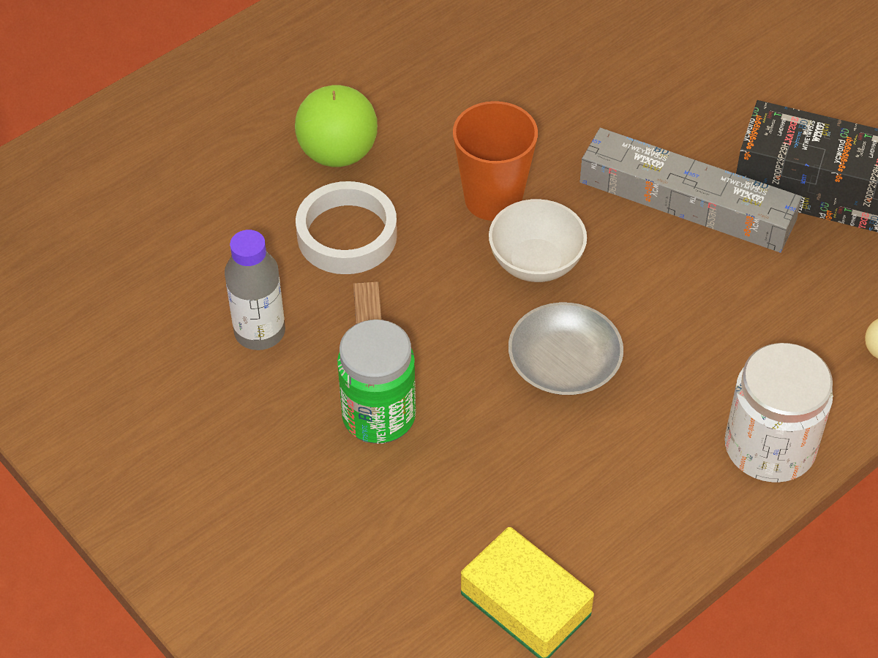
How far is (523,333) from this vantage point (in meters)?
1.63

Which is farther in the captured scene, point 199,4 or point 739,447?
point 199,4

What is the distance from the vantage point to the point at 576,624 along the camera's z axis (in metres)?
1.45

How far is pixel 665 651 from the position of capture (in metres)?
2.48

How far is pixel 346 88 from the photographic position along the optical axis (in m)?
1.74

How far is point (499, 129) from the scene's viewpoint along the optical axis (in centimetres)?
171.2

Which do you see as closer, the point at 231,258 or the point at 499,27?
the point at 231,258

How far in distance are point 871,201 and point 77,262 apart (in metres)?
0.75

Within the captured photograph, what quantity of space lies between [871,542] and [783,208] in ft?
3.37

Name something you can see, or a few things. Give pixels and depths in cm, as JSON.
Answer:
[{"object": "box", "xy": [690, 189], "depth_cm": 170.1}]

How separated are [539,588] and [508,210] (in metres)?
0.40

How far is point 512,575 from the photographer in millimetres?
1452

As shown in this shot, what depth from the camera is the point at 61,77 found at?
3149mm

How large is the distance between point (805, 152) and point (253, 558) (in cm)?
64.0

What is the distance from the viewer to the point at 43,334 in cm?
164.7

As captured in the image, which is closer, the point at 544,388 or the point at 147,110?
the point at 544,388

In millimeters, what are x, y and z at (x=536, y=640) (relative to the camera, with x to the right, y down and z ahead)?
(77, 247, 1427)

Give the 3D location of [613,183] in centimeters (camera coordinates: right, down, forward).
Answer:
(16.8, -14.0, 173.4)
